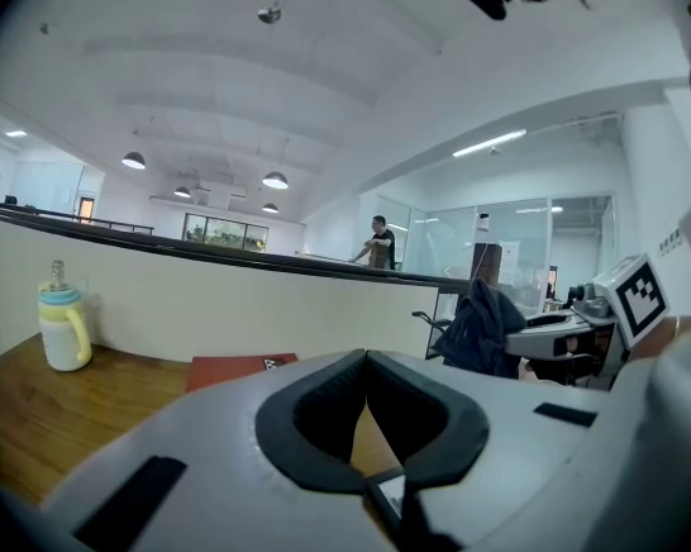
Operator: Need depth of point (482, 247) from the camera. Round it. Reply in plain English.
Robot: Looks like 1.0m.
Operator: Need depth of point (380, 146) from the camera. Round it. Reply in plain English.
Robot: Looks like 2.2m.
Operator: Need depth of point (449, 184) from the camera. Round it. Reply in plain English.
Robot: Looks like 3.2m.
